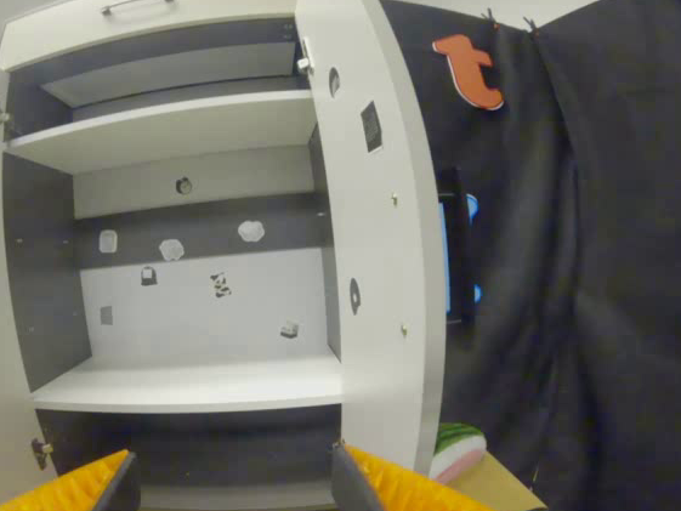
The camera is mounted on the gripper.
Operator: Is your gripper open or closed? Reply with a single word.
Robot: Open
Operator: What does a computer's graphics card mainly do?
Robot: Renders images for the display
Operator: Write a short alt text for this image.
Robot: White cabinet with stickers inside
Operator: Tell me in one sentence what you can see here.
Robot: I see a white cabinet with its doors open, shelves with nothing standing on them and stickers inside, next to a dark curtain with an orange letter t on it.
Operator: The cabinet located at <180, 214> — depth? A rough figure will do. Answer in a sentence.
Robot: The distance between the lens and the cabinet located at <180, 214> is 0.69 m.
